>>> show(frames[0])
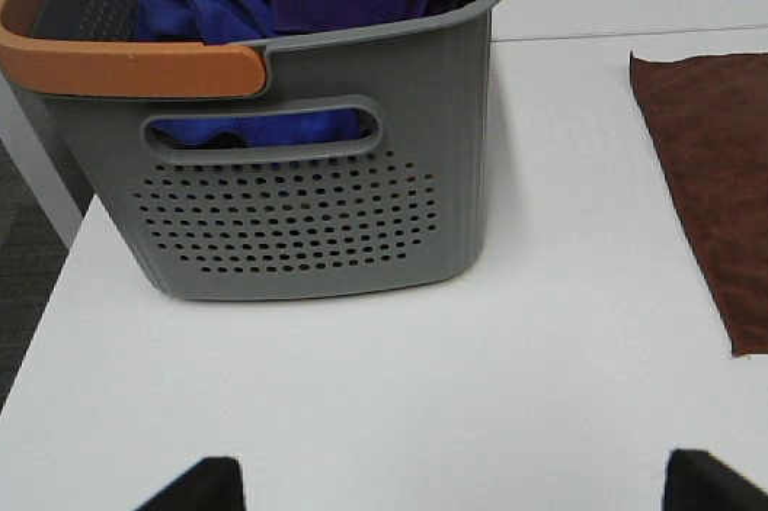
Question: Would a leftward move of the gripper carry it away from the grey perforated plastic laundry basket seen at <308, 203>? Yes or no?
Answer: No.

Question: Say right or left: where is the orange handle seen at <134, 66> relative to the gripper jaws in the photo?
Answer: Left.

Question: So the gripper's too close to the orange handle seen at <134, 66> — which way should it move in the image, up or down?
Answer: Down.

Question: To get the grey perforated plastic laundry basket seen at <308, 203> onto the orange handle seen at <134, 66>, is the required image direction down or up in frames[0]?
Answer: Up.

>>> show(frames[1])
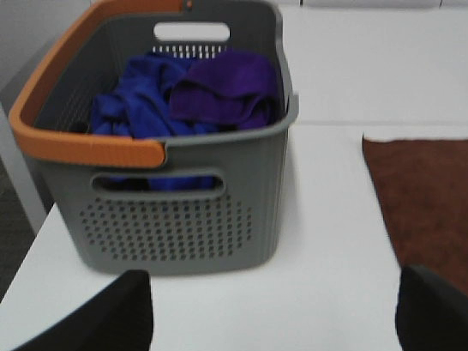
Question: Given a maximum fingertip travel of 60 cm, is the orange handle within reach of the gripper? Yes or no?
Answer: Yes.

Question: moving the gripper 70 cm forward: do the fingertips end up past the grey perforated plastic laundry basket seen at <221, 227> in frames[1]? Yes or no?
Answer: Yes.

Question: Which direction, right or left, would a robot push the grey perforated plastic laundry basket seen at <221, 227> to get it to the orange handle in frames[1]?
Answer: Left.

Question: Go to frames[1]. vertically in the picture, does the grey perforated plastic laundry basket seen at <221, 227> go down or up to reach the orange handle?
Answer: Up.

